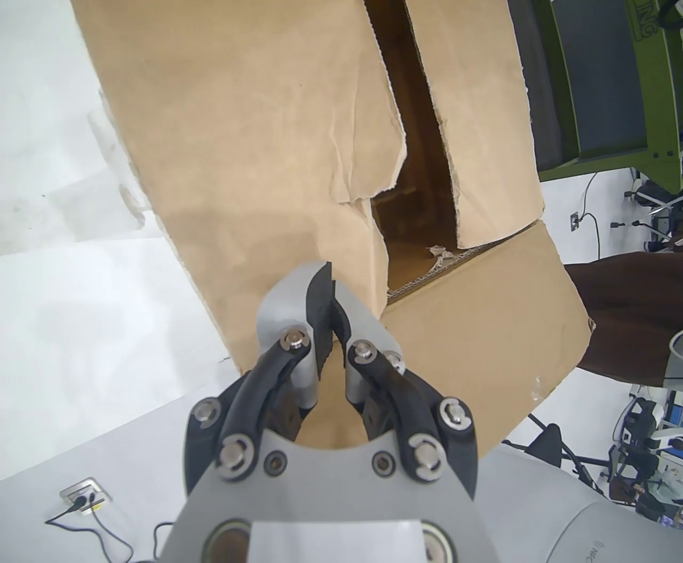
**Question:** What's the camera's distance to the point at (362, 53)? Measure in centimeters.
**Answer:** About 14.0 cm.

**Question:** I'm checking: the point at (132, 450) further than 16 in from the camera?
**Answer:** Yes.

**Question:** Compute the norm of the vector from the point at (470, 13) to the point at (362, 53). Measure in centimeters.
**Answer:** About 11.5 cm apart.

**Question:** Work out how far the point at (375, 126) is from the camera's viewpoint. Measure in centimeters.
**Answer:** I'd estimate 14.8 cm.

